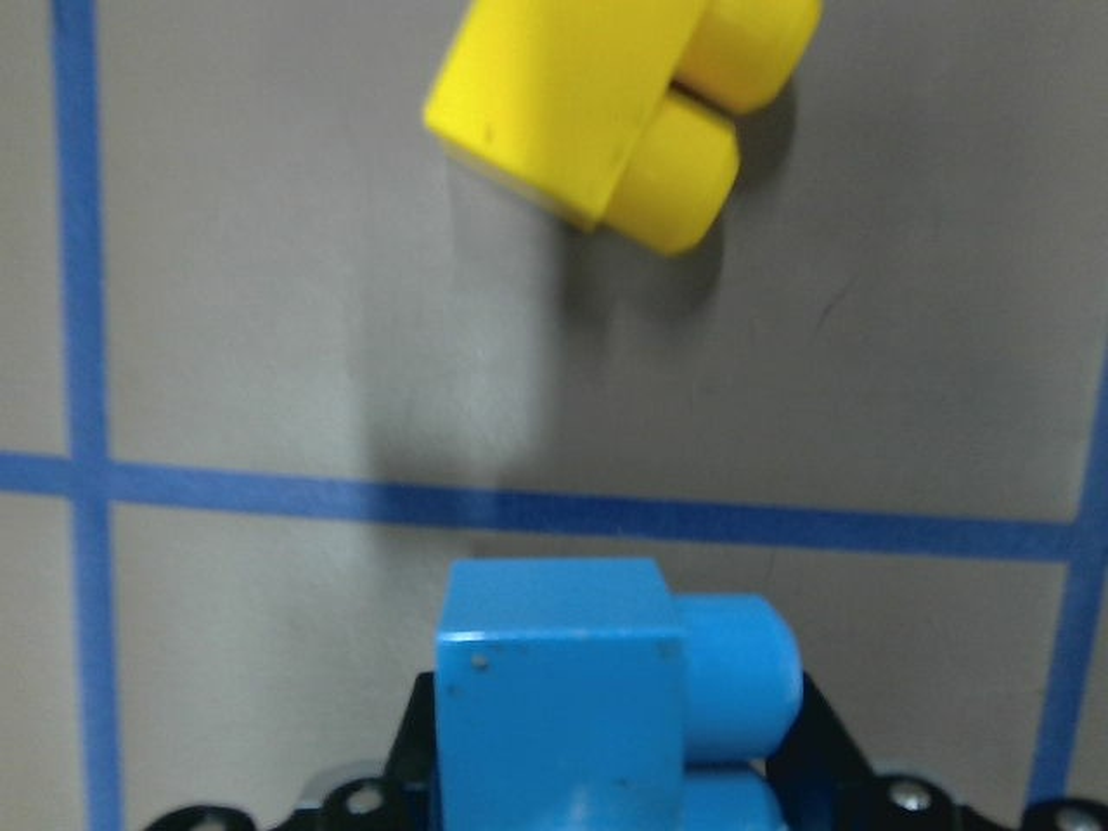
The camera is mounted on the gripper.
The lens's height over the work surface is 186 mm.
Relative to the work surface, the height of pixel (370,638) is 0 mm.
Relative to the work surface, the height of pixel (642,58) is 26 mm.
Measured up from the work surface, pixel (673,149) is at 24 mm.
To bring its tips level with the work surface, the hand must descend 37 mm.
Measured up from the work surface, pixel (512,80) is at 27 mm.
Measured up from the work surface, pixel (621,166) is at 25 mm.
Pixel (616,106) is 26 mm above the work surface.
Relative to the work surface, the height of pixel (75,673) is 0 mm.
